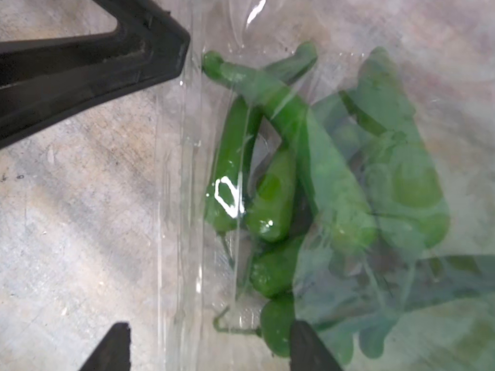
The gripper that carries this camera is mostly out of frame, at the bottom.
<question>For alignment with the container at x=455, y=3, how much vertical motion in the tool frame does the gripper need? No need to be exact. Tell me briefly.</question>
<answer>I'd say 0.08 m up.</answer>
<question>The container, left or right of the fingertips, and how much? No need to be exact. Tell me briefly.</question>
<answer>Around 0.14 m right.</answer>
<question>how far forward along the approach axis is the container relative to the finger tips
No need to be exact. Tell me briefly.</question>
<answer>Roughly 0.14 m ahead of the tips.</answer>
